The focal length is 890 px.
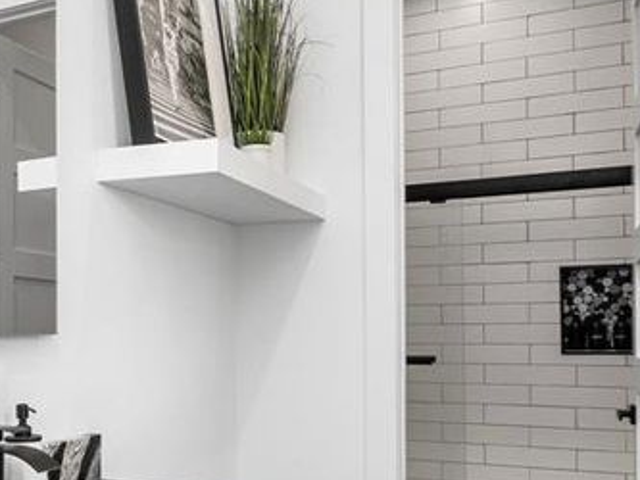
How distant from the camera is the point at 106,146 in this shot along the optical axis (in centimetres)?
201

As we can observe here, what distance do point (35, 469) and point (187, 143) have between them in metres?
0.82

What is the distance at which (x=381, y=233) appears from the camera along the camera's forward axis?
8.74 feet

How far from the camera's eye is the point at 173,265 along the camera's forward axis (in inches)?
92.2

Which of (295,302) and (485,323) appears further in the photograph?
(485,323)

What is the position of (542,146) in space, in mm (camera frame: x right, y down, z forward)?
(901, -375, 4124)

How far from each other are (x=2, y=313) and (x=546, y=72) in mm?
3091

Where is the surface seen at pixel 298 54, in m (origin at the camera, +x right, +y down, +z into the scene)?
(-0.08, -0.55, 2.78)

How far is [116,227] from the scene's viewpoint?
6.70 ft

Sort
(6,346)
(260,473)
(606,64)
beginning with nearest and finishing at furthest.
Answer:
(6,346)
(260,473)
(606,64)

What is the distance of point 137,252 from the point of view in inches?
84.3

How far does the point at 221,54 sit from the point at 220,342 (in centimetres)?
83

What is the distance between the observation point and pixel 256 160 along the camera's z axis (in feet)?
7.31

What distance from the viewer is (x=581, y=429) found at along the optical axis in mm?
3984

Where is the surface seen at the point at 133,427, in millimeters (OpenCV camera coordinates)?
(-446, 449, 2064)

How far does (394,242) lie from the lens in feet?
8.77

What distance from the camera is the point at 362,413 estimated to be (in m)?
2.63

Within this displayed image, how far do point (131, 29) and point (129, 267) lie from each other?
55cm

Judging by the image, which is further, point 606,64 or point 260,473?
point 606,64

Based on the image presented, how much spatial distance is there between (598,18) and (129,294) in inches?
108

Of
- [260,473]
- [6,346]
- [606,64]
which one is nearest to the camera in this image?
[6,346]

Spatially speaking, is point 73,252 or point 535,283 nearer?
point 73,252

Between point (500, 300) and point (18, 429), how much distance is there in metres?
2.99
